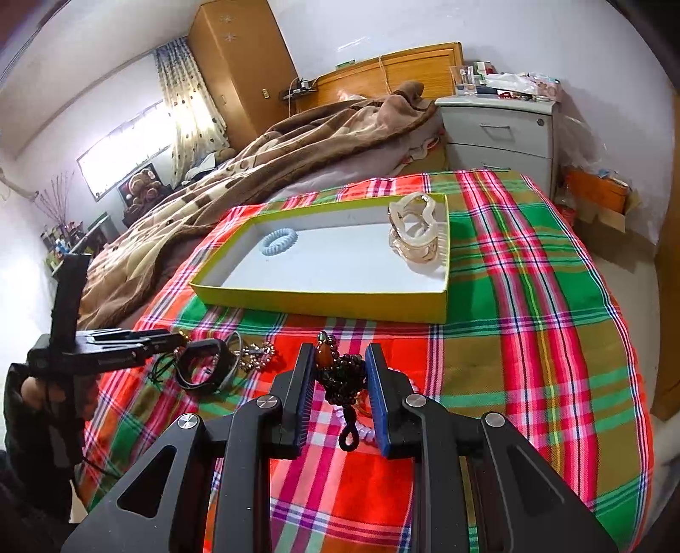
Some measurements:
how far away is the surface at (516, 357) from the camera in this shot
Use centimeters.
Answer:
Its depth is about 14.1 centimeters.
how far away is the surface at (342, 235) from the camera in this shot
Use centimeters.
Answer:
Its depth is about 31.0 centimeters.
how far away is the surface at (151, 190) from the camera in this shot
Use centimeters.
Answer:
Its depth is about 170.1 centimeters.
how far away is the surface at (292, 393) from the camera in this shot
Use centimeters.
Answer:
Its depth is about 8.4 centimeters.
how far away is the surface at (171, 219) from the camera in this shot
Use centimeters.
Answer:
Its depth is about 85.0 centimeters.
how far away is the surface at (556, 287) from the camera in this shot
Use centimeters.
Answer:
Its depth is about 16.1 centimeters.
